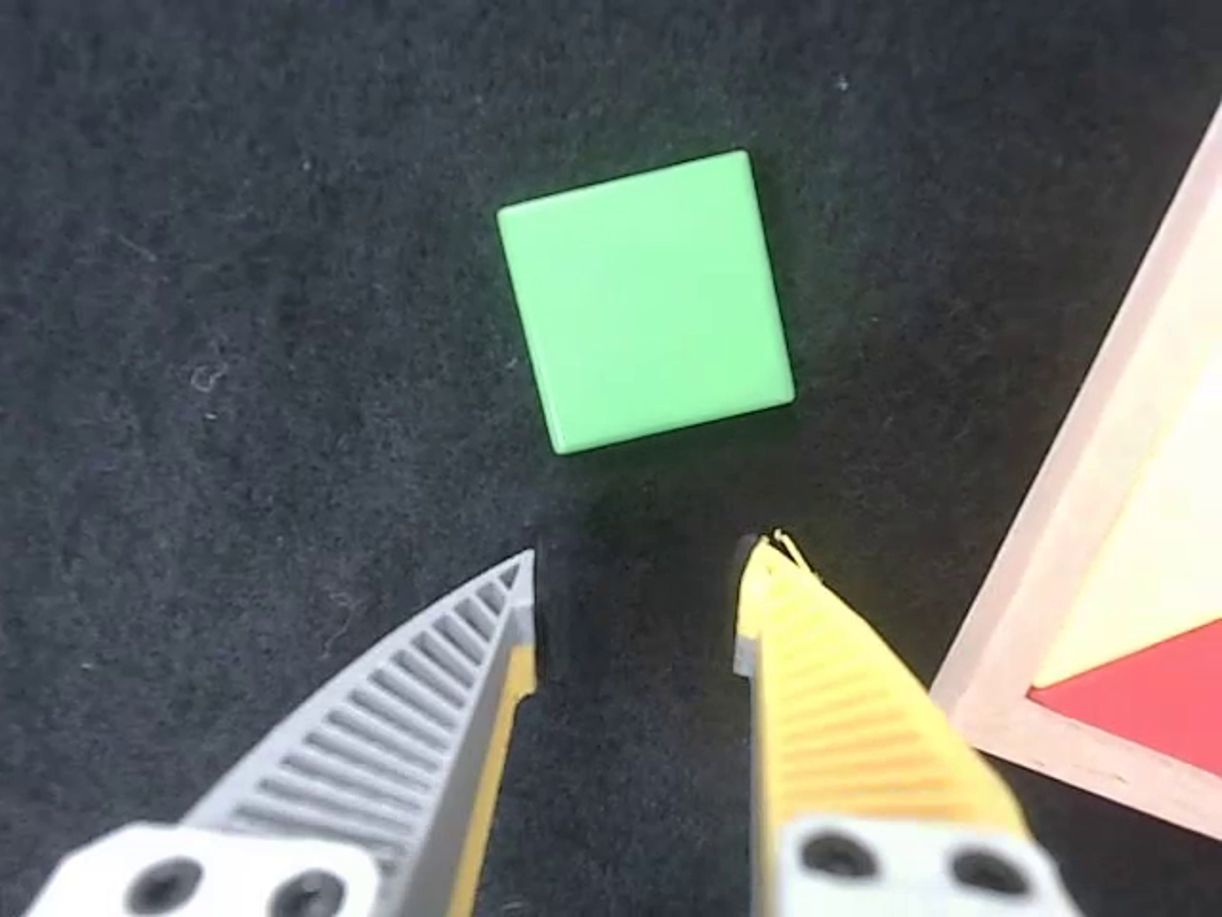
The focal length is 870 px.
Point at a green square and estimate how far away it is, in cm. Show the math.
Pixel: (646, 300)
Edges: (620, 178), (677, 428)
Span in pixels = √((677 − 620)² + (428 − 178)²) = 256 px
Real span ≈ 3.5 cm
Depth = focal length × real span ÷ span in pixels = 870 × 3.5 ÷ 256 = 11.9 cm
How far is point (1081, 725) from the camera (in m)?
0.135
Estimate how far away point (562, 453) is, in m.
0.133
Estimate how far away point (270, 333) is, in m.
0.130
